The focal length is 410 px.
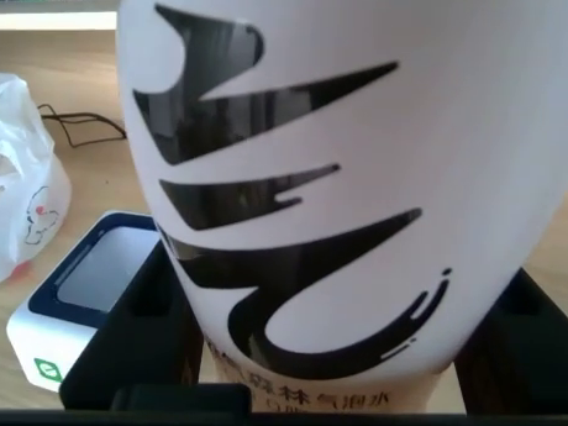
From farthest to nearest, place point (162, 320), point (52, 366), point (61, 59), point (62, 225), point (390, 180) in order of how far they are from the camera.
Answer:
point (61, 59) > point (62, 225) > point (52, 366) > point (162, 320) > point (390, 180)

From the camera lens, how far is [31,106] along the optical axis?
0.464 m

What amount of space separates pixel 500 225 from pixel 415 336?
2.4 centimetres

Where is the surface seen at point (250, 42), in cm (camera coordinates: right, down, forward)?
(-0.4, -2.0, 4.8)

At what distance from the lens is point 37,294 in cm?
25.0

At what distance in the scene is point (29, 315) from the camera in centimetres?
24.0

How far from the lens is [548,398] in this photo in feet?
0.209

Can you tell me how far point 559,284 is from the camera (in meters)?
0.309

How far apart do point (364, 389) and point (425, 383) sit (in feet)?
0.049

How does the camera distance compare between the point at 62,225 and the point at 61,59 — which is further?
the point at 61,59

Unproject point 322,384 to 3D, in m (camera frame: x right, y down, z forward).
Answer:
(0.007, 0.032, 0.076)

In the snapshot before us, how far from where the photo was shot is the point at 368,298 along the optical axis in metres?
0.063

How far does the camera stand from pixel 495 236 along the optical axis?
0.061 metres

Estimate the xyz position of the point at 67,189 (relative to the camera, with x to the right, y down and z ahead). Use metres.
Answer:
(-0.231, -0.025, 0.433)

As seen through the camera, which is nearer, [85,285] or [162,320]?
[162,320]

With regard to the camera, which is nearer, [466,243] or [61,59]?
[466,243]

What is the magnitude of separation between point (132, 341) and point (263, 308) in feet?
0.087

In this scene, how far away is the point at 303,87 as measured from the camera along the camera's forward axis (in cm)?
4.8

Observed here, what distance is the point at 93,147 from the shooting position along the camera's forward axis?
1.905 ft

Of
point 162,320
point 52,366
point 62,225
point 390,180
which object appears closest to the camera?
point 390,180

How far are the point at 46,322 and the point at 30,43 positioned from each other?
1.811 feet
